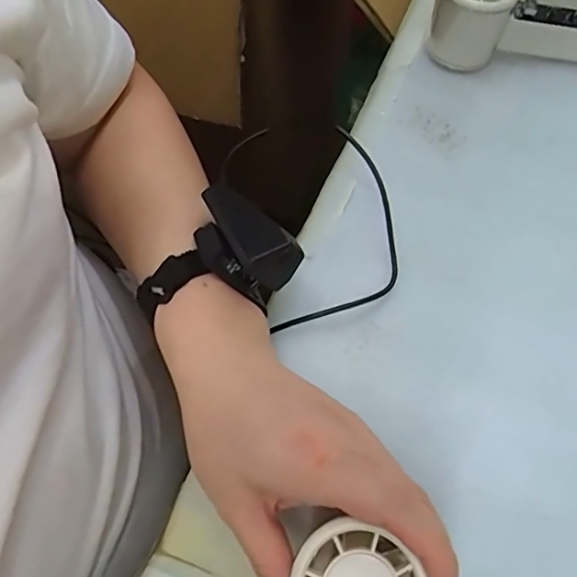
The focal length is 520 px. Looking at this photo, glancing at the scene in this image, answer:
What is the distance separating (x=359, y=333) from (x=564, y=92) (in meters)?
0.249

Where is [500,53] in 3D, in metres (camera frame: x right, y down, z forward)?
(0.167, -0.185, 0.405)

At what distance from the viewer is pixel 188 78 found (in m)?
0.464

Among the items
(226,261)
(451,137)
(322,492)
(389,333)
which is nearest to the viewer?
(322,492)

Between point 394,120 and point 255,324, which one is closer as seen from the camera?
point 255,324

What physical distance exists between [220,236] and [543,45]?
0.296m

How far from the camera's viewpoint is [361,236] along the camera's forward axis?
348 millimetres

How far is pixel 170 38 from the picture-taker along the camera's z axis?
1.480ft

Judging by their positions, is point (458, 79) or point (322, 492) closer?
point (322, 492)

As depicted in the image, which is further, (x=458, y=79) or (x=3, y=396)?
(x=458, y=79)

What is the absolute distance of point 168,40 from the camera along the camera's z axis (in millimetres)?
453

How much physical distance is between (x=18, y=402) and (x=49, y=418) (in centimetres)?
2.1

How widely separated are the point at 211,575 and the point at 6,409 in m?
0.130

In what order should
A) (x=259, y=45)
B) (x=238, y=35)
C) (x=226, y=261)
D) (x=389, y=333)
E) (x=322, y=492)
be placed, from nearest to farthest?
(x=322, y=492) < (x=226, y=261) < (x=389, y=333) < (x=238, y=35) < (x=259, y=45)

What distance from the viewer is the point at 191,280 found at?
0.927 feet

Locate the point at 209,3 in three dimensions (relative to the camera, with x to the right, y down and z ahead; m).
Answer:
(-0.062, -0.225, 0.421)

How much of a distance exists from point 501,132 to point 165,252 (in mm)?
250

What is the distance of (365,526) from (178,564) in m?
0.115

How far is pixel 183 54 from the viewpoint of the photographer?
45.3cm

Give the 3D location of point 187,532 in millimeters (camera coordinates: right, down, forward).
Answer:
(-52, 128, 279)

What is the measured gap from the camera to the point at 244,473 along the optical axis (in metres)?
0.229

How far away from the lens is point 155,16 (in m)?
0.446

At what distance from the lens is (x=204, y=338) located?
0.860 feet
